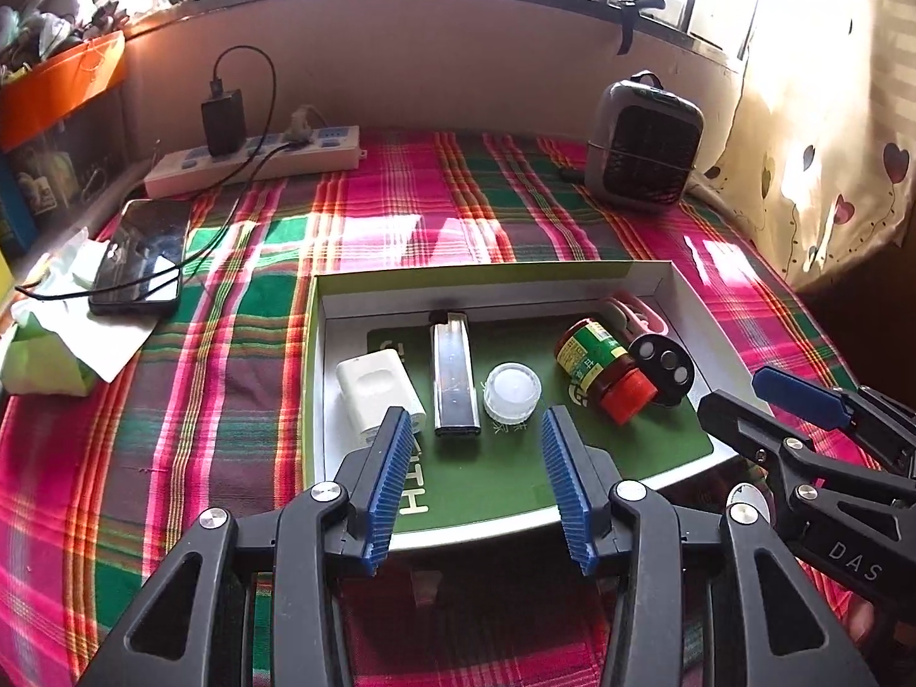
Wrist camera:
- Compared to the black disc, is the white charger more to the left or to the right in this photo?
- left
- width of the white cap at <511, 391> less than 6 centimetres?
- yep
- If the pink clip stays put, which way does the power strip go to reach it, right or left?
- right
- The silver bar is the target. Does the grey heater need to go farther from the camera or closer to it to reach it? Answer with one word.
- closer
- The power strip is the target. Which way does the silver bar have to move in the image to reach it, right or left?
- left
